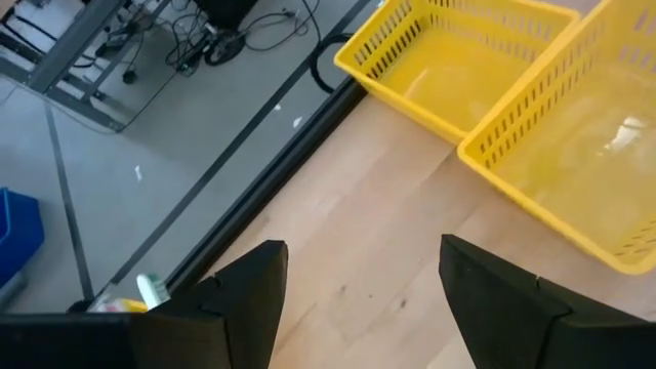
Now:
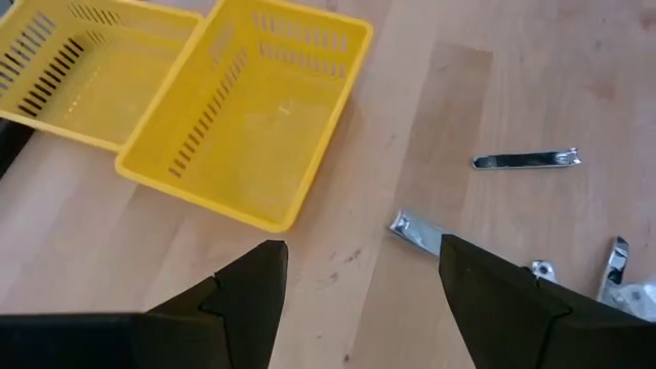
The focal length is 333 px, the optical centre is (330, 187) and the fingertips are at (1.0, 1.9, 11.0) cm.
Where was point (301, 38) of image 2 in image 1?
out of view
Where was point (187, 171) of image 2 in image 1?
[496, 165]
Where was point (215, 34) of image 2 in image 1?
[586, 34]
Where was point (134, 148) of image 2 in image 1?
[477, 137]
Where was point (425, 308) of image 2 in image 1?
out of view
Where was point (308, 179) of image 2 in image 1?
out of view
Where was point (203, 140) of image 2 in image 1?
[520, 140]
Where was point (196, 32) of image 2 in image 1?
[568, 31]
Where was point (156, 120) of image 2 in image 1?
[500, 115]
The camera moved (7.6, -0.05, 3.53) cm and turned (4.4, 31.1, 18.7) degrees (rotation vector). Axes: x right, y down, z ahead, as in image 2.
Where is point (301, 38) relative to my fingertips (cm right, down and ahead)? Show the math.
Match in image 1: out of view, so can't triangulate
Depth ≈ 24.2 cm
Right of the camera = (x - centre x) * depth / focal length = (301 - 330) * 24.2 / 333 = -2.1 cm
Down from the camera = (y - centre y) * depth / focal length = (38 - 187) * 24.2 / 333 = -10.8 cm
Offset = (right, down, depth) - fingertips = (-2.1, -10.8, 24.2) - (1.0, 1.9, 11.0) = (-3.1, -12.7, 13.2) cm
Between the fingers? no
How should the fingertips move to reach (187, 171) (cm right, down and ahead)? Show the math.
Match in image 1: (496, 165)
Lens distortion: small
With the camera's turn undone = (496, 165) rotated by (-4.4, -31.1, -18.7) degrees = (296, 173)
Shift in x = 296 - 187 = 109 px
Pixels from centre = 296 - 330 = -34 px
Depth = (focal length * move right - pixels from centre * move ahead) / shift = (333 * 7.6 - (-34) * 3.53) / 109 = (2530.8 - (-120.02)) / 109 = 2650.82 / 109 = 24.3 cm
Right of the camera = (x - centre x) * depth / focal length = (187 - 330) * 24.3 / 333 = -10.4 cm
Down from the camera = (y - centre y) * depth / focal length = (171 - 187) * 24.3 / 333 = -1.2 cm
Offset = (right, down, depth) - fingertips = (-10.4, -1.2, 24.3) - (1.0, 1.9, 11.0) = (-11.4, -3.1, 13.3) cm
Between the fingers? no
